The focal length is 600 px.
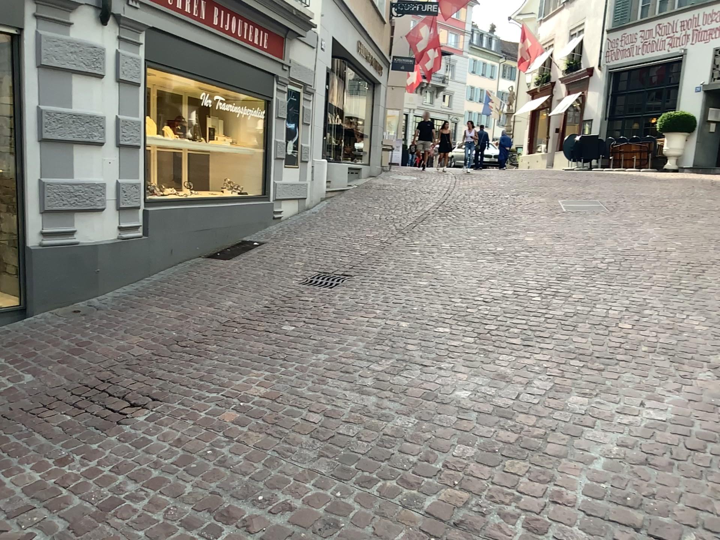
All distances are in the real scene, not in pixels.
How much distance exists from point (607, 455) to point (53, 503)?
7.46 feet

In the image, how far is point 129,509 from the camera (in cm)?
231

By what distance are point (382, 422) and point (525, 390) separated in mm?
835

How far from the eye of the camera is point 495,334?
4.20 metres

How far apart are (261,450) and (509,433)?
3.71ft

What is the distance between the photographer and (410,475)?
96.6 inches

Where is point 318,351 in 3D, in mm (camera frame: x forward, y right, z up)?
(3869, -234, -525)

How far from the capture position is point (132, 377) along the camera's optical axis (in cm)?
361

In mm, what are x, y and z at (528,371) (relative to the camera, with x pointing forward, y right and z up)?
(3475, 1012, -585)

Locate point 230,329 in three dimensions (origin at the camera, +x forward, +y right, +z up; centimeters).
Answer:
(441, -91, -43)

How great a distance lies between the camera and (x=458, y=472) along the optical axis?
246 centimetres

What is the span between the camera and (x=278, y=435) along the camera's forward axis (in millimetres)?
2818

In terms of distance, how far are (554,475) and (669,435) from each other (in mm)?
680

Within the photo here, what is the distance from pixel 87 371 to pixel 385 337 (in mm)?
1922

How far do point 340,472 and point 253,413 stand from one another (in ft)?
2.41

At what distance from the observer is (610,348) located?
3.86 metres

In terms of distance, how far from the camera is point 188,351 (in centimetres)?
398

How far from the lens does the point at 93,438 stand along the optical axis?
290 centimetres
